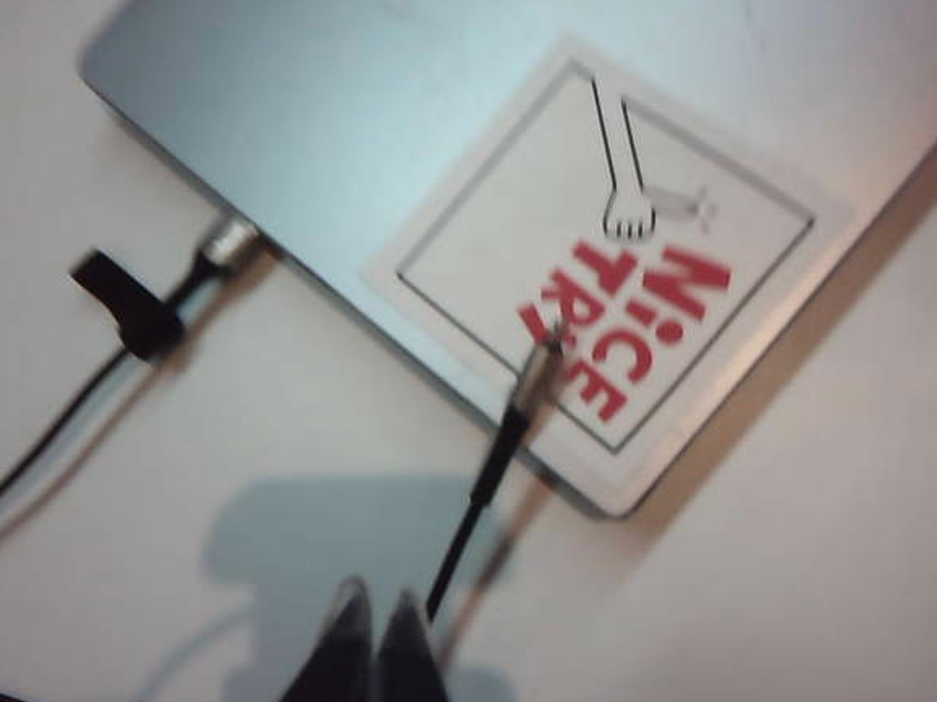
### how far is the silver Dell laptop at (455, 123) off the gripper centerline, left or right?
From here, 10 mm to the right.

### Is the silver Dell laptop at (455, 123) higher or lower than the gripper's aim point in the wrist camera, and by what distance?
Shift 29 mm up to line up.

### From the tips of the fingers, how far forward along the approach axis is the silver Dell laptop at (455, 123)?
145 mm from the fingertips.

